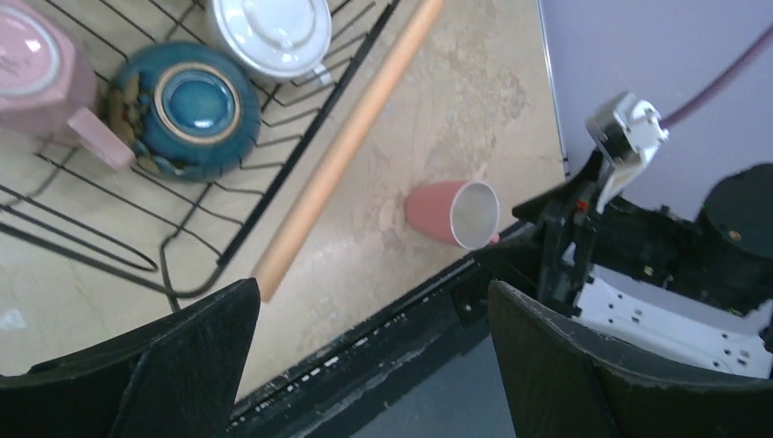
Fingertips to the cup @ 462,218: how far? -> around 38.2 cm
Is the bowl @ 183,105 on the left or right of the gripper as seen in the photo? -> left
From fingertips to the pink ceramic mug @ 49,87, what's the distance? -> around 21.9 cm
Determine the axial distance between the fingertips and the bowl @ 183,105. -> around 18.0 cm
